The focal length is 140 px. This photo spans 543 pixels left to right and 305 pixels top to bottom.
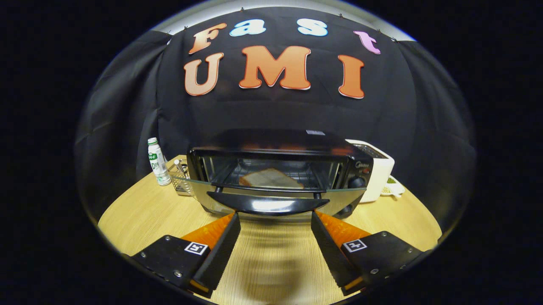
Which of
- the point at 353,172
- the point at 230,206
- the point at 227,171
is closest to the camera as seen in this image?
the point at 230,206

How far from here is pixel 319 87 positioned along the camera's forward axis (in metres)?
0.541

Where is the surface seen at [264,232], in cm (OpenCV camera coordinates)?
(-2.2, 16.9, 23.7)

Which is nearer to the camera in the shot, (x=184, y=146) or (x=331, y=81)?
(x=331, y=81)

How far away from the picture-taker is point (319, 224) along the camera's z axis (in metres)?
0.112

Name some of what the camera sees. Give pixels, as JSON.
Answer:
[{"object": "handle", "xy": [267, 204]}, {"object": "oven", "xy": [280, 169]}]

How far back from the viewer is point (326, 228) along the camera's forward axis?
0.334 ft

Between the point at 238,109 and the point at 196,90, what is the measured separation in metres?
0.307

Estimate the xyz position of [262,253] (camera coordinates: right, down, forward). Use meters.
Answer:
(-0.023, 0.196, 0.192)

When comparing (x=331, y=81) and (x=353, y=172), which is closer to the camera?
(x=353, y=172)

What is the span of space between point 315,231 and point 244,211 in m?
0.076

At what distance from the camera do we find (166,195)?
0.312m

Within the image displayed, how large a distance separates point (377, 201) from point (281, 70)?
0.701 metres

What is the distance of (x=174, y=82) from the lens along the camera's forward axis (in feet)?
1.849

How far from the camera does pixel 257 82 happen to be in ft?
1.829

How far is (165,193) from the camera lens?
12.51 inches

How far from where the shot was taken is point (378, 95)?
511mm

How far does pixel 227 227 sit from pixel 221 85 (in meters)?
0.715
